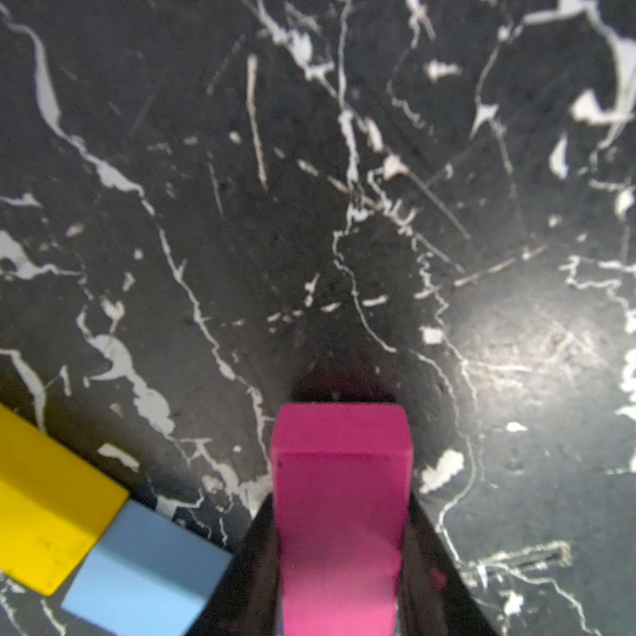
Does the hand have to go higher or lower in its camera image to point at the magenta block at pixel column 340, row 447?
Up.
to point at the light blue block at pixel column 149, row 573 how must the gripper move in left right and up down
Left: 4.8 cm, down: 0.7 cm.
